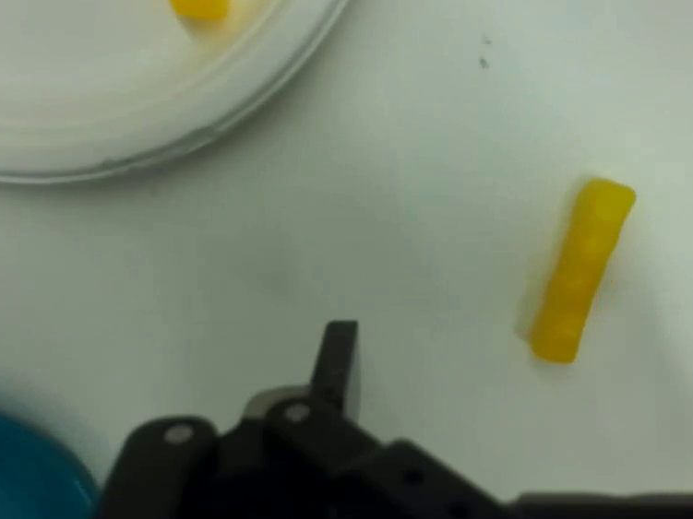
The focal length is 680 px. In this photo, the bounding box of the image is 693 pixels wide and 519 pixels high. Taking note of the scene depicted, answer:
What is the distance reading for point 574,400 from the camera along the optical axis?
0.663ft

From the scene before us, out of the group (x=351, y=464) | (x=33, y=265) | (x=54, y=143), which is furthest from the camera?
(x=33, y=265)

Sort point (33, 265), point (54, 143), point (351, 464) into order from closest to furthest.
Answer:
point (351, 464), point (54, 143), point (33, 265)

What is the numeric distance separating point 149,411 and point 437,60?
13.1 cm

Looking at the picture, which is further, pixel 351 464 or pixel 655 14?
pixel 655 14

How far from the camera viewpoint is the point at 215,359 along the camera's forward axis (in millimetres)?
202

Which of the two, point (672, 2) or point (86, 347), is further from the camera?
point (86, 347)

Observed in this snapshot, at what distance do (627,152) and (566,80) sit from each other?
0.087 feet

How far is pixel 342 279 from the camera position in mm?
194

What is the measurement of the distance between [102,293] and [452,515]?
0.464 ft

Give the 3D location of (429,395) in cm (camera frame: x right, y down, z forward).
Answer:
(2.5, 4.1, 20.3)

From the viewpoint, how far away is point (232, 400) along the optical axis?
0.674ft

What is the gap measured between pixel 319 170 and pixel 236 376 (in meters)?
0.07

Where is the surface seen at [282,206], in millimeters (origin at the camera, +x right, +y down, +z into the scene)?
(-17, -15, 189)

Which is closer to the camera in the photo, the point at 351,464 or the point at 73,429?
the point at 351,464

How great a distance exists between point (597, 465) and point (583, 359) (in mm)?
37

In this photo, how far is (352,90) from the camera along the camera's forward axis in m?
0.18

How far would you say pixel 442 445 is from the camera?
0.21 m

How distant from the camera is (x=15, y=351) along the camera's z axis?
20.3 cm

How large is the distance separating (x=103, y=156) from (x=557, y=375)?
13.9 cm

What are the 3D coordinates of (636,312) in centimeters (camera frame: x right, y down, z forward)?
(8.6, 1.6, 19.3)

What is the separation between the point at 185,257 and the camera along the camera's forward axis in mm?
194

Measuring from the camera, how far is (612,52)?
0.17 metres
